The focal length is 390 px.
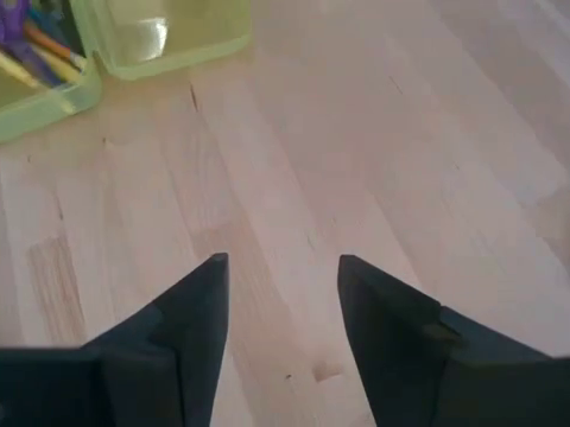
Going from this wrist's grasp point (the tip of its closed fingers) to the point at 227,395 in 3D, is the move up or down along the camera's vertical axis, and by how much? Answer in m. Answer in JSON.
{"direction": "down", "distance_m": 0.101}

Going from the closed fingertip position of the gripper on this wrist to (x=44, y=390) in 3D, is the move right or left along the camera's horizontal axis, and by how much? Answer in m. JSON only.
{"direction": "left", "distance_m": 0.021}

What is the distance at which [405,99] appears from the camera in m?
0.328

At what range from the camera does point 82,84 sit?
0.305m

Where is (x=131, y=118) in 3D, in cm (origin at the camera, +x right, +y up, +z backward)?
(-13.7, 8.5, -32.7)

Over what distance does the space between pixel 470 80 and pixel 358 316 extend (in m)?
0.310

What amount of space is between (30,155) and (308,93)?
25.1 centimetres

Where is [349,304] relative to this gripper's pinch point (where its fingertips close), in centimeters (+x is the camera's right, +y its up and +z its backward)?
(1.6, -0.5, 1.2)

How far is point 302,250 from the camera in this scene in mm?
280

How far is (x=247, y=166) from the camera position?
307 millimetres

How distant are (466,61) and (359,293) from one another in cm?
32.3

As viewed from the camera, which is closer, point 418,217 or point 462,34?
point 418,217

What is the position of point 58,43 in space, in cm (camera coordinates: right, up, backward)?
(-22.3, 16.8, -35.3)

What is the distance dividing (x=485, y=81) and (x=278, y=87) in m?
0.173

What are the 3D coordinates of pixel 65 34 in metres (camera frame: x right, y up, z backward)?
(-0.220, 0.180, -0.360)

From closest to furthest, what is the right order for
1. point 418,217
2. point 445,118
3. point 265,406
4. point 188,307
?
point 188,307 < point 265,406 < point 418,217 < point 445,118

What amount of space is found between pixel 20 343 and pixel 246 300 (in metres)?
0.166

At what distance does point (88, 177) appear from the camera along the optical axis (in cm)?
30.6

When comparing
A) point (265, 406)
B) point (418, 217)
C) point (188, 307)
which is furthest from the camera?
point (418, 217)

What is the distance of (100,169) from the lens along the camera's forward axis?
30.9 centimetres

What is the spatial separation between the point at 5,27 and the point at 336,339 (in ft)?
1.383

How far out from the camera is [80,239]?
0.286 meters

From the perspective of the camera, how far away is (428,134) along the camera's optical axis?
1.032ft

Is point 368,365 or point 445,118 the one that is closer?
point 368,365

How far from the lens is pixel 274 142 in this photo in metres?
0.315

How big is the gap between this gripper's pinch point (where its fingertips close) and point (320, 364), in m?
0.165

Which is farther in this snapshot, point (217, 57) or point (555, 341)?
point (217, 57)
